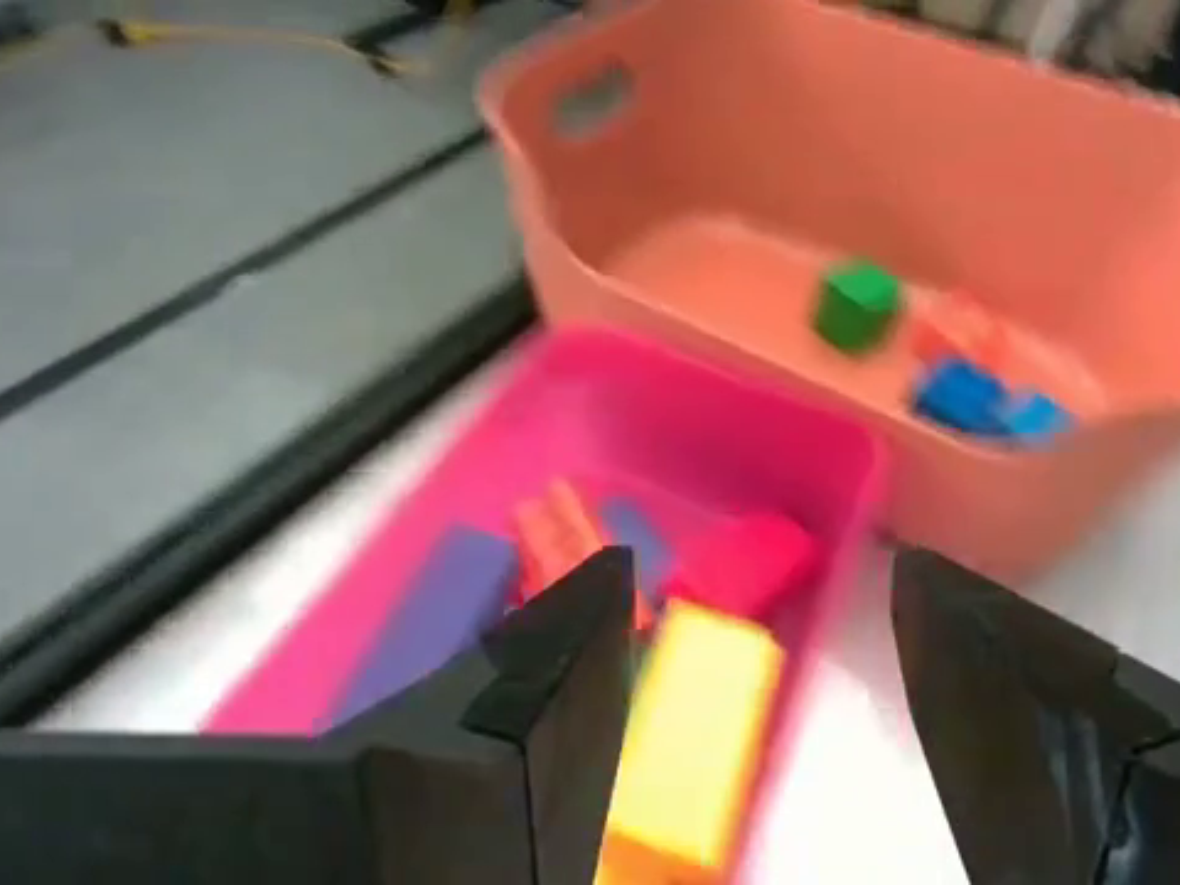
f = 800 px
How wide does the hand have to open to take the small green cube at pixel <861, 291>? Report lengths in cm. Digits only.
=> 3.5
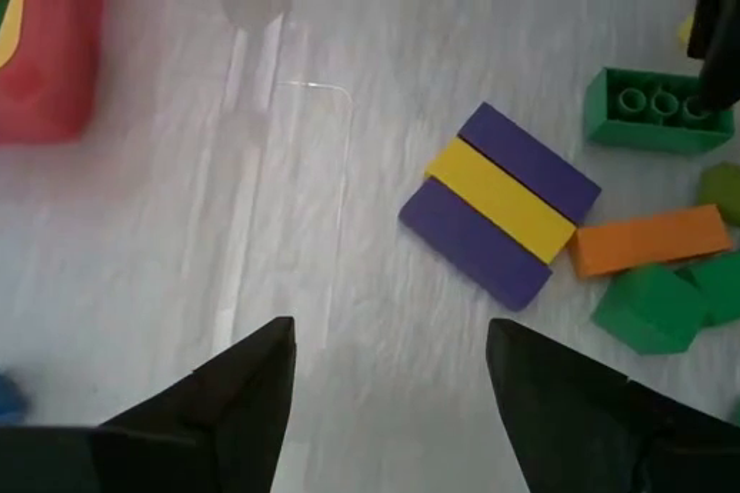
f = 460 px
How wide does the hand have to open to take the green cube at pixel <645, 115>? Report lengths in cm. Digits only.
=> 3.7
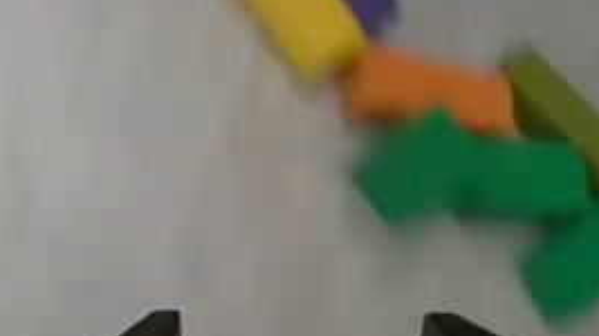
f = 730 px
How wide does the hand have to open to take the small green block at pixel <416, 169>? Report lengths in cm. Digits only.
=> 4.0
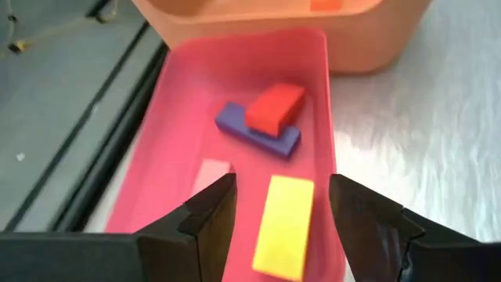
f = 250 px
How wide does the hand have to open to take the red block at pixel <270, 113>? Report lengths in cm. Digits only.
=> 3.4
